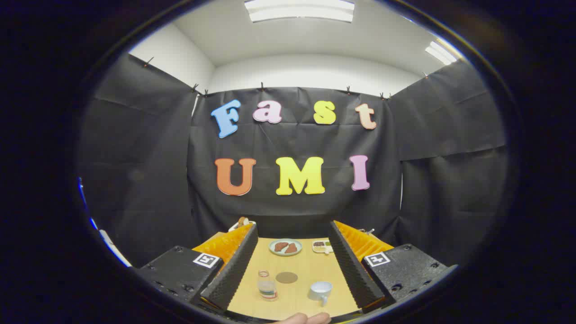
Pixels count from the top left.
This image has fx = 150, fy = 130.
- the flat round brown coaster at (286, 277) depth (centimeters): 44.7
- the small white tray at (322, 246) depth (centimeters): 72.7
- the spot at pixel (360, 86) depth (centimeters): 120.1
